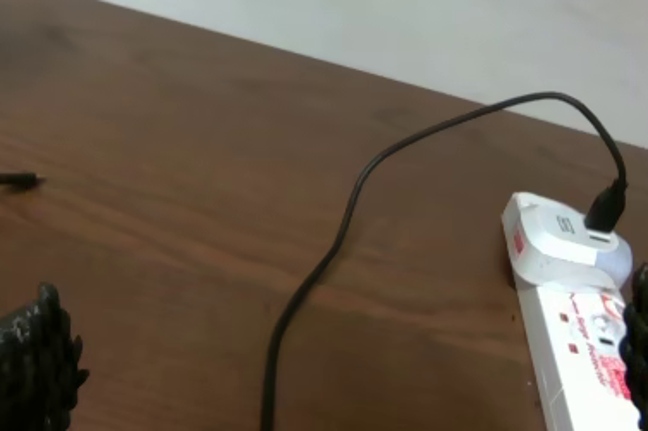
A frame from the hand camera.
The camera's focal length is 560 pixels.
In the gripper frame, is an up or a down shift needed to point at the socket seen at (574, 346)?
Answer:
down
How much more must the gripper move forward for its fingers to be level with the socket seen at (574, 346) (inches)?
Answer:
6.0in
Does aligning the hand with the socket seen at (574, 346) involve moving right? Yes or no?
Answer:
yes
